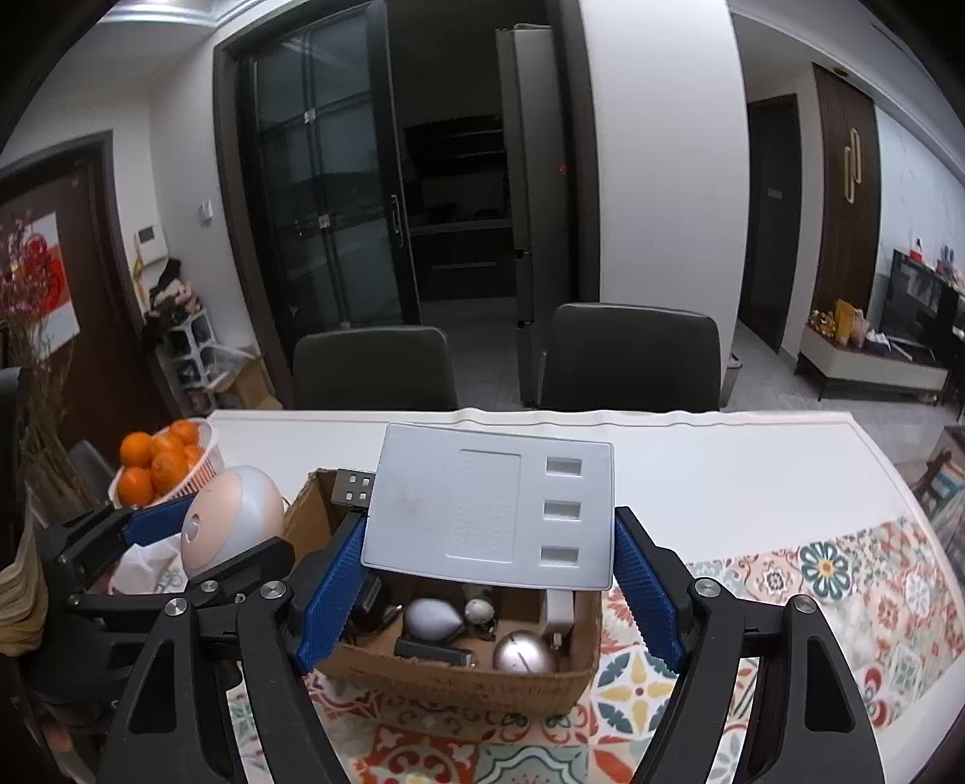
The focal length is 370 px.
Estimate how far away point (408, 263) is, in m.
1.387
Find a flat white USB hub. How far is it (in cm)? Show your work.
Position in the image: (491, 513)
Endpoints: (484, 585), (499, 433)
Apparent span = √((499 - 484)² + (585 - 433)²) = 153 px
Physical span ≈ 4.6 cm
Depth = focal length · physical span / apparent span = 370 · 4.6 / 153 = 11.1 cm
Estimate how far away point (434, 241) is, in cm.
301.2
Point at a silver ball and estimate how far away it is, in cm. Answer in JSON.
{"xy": [523, 652], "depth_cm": 25.9}
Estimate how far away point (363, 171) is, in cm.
118.4
